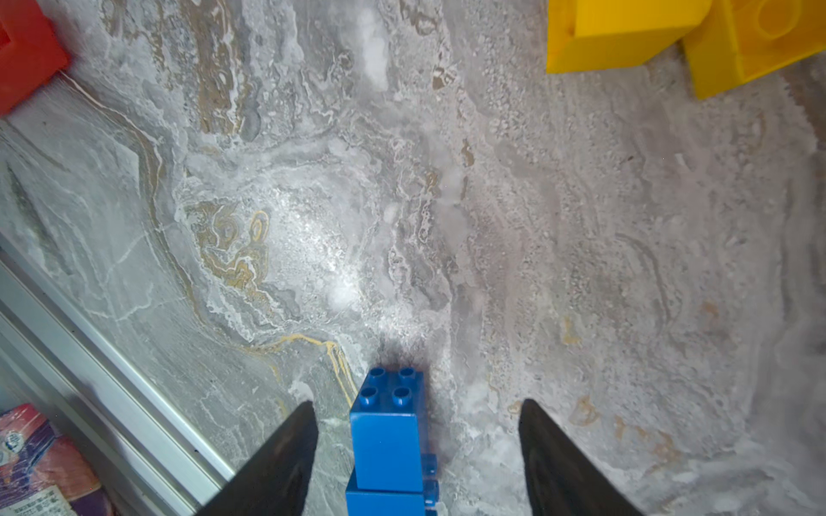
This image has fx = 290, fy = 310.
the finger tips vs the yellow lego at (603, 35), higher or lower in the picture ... lower
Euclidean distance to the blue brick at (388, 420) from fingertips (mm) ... 45
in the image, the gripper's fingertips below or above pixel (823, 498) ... above
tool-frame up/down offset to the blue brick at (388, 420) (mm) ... down: 36
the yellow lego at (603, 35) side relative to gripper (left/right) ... right
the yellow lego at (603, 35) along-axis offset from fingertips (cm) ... 5.4
